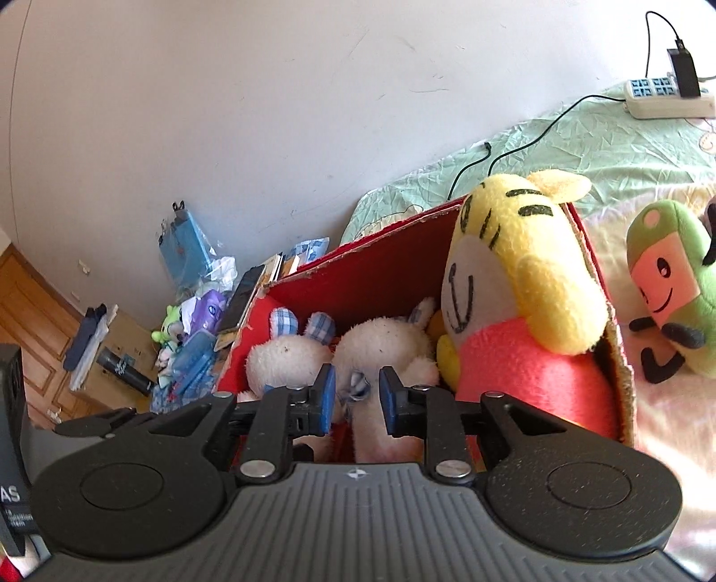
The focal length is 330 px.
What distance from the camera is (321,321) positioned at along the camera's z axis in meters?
0.338

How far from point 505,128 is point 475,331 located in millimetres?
521

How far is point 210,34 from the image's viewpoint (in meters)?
0.468

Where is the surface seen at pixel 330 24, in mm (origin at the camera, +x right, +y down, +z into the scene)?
(-46, -453, 440)

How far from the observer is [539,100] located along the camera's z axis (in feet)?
1.491

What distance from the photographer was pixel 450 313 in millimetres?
179

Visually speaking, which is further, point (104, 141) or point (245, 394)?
point (104, 141)

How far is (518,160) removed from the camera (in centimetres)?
43.4

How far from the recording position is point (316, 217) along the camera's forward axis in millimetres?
774

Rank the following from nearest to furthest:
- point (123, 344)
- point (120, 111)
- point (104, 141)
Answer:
point (120, 111) < point (104, 141) < point (123, 344)

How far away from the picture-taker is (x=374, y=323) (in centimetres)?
23.0

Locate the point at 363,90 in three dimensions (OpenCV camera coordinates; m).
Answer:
(0.010, -0.358, 0.530)

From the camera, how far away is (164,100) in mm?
593

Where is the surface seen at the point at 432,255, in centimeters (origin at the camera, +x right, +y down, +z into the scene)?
(5.9, -2.6, 25.8)

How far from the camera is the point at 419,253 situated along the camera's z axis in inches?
10.24

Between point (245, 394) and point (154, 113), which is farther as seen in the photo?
point (154, 113)

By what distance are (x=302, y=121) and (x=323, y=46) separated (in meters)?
0.164

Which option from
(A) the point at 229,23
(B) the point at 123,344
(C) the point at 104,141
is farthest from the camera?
(B) the point at 123,344

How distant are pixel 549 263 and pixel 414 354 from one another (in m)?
0.123

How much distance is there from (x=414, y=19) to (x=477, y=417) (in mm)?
579

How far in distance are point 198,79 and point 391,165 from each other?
459 millimetres

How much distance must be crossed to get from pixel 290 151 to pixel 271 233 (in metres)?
0.255

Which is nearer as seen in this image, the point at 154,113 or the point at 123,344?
the point at 154,113
